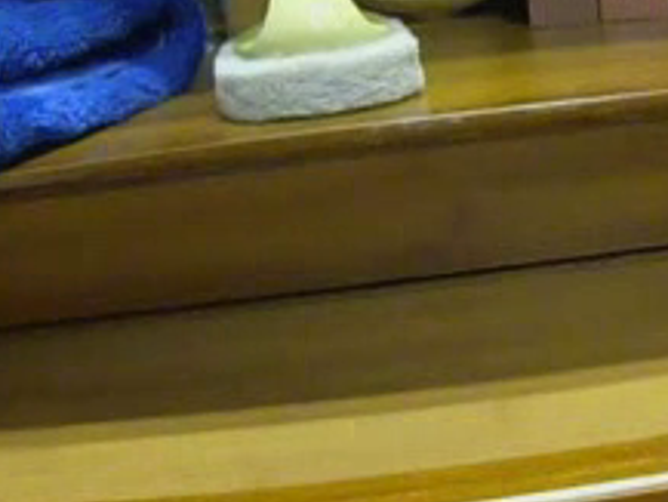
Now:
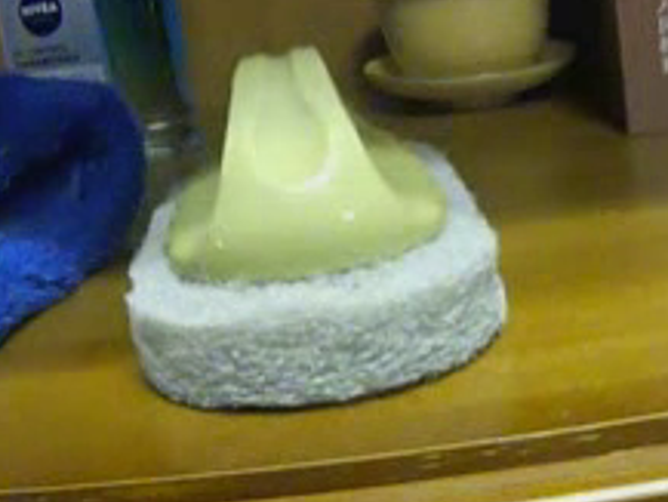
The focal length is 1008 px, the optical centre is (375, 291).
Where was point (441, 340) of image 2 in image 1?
[387, 84]
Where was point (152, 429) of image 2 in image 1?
[222, 134]
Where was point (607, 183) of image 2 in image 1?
[504, 45]
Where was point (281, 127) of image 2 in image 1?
out of view
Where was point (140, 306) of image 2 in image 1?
[223, 73]
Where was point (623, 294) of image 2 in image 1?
[491, 80]
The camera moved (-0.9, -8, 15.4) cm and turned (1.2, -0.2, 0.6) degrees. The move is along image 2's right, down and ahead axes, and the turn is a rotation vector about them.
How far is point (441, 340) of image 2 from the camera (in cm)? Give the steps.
In image 1: (387, 84)
Lens distortion: too large to triangulate
Depth by eye ~ 17.4 cm
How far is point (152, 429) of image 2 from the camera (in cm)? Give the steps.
In image 1: (222, 134)
Lens distortion: too large to triangulate
Depth by eye ~ 17.2 cm
